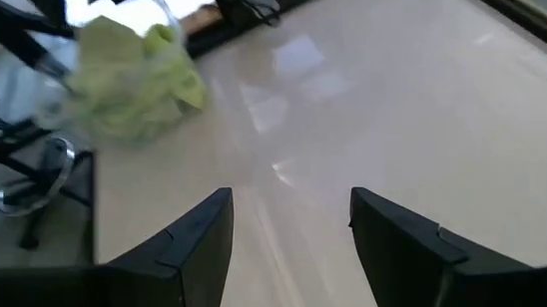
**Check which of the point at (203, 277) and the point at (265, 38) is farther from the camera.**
the point at (265, 38)

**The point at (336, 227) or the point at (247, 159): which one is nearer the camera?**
the point at (336, 227)

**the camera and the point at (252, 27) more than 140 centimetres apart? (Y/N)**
N

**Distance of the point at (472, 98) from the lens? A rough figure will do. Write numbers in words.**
forty-five centimetres

